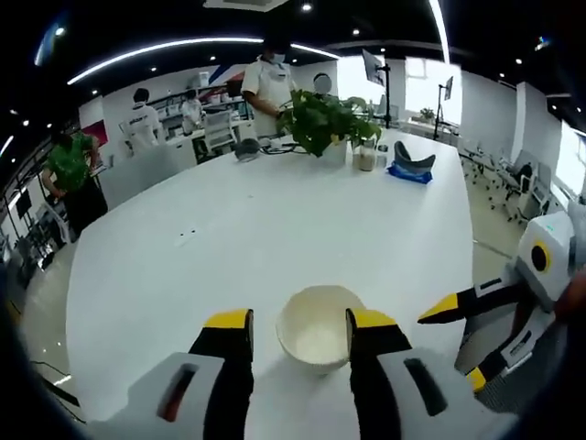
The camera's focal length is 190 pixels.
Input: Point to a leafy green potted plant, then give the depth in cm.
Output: (325,119), 58.4 cm
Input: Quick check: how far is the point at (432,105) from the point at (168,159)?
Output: 442.9 cm
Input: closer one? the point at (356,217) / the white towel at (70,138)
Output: not in this picture
